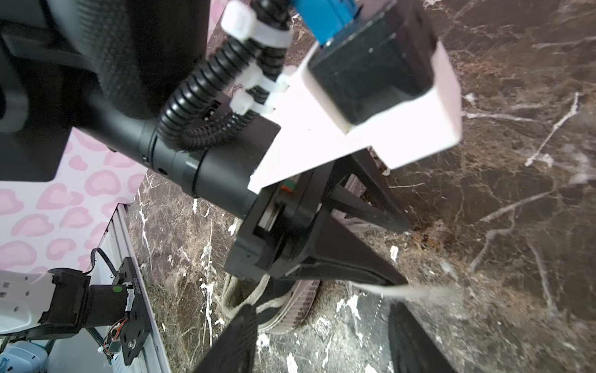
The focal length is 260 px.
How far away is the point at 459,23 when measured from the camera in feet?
0.715

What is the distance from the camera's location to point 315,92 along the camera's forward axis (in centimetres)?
7.3

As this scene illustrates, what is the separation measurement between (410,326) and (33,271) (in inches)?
36.46

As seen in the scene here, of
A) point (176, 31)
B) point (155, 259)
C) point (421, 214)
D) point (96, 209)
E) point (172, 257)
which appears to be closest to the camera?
point (176, 31)

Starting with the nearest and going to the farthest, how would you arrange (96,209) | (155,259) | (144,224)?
(155,259) < (144,224) < (96,209)

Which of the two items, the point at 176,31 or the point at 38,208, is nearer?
the point at 176,31

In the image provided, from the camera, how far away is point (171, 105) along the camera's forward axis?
0.095 metres

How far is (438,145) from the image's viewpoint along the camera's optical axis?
0.070m

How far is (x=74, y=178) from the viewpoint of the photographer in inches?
26.46

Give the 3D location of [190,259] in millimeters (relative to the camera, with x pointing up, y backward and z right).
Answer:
(-107, -428, -166)

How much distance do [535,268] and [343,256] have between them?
12.9 centimetres

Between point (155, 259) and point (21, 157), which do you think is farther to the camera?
point (155, 259)

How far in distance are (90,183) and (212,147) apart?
0.733 meters

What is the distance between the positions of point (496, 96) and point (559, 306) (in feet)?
0.462

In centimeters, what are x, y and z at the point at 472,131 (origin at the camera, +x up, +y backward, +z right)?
(4.2, -19.1, 14.1)

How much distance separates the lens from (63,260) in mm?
724

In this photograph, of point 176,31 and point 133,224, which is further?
point 133,224

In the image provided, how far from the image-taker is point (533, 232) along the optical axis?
6.04 inches

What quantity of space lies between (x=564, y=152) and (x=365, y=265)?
15.2cm

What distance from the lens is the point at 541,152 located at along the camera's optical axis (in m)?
0.159

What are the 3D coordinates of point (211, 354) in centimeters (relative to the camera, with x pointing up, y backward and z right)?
(-4.2, -7.3, -2.3)

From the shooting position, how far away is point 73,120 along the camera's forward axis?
0.141 metres

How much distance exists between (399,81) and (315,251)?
81 mm
